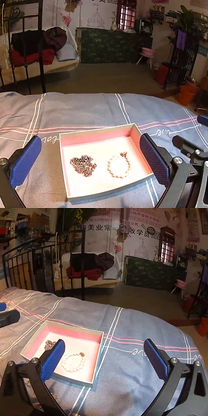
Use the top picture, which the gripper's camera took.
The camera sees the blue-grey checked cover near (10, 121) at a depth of 33 centimeters.
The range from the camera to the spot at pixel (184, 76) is 208 centimeters.
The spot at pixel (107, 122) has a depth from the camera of 39 centimeters.
